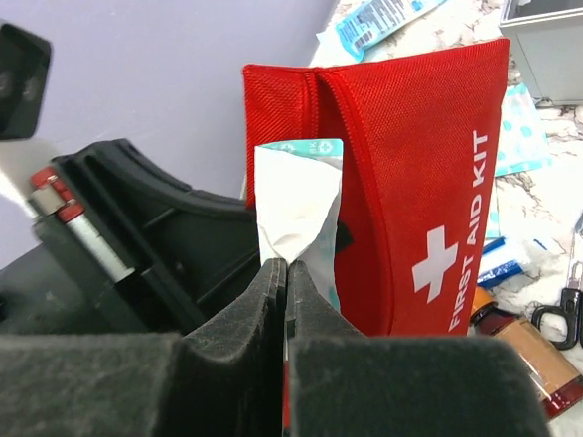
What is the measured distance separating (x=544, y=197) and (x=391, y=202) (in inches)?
9.65

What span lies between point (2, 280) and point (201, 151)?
16.81 inches

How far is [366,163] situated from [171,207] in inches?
3.25

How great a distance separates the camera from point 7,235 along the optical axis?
0.456 meters

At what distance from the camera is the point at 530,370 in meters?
0.259

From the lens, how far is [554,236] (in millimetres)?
308

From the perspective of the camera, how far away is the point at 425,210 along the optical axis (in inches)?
6.44

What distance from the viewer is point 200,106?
54.8 centimetres

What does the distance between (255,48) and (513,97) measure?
365mm

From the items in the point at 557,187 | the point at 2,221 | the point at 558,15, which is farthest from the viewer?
the point at 2,221

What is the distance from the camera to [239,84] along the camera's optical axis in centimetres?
57.5

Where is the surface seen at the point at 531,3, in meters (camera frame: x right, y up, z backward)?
(0.170, 0.152, -0.267)

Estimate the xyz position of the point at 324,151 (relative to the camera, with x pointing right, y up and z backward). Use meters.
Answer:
(0.012, 0.023, -0.136)

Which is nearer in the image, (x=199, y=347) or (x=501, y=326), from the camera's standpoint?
(x=199, y=347)

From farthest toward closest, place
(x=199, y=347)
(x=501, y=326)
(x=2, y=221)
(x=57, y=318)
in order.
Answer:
(x=2, y=221) > (x=501, y=326) > (x=57, y=318) > (x=199, y=347)

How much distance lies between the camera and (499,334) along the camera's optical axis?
0.913 feet

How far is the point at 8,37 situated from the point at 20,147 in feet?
0.127

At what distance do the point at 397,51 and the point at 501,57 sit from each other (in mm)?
328

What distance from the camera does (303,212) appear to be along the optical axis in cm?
13.5

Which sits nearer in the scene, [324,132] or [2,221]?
[324,132]

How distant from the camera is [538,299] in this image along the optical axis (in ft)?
0.999

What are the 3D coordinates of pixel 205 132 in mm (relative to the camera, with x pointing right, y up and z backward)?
(-124, 124, -565)

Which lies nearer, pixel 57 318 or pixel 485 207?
pixel 57 318
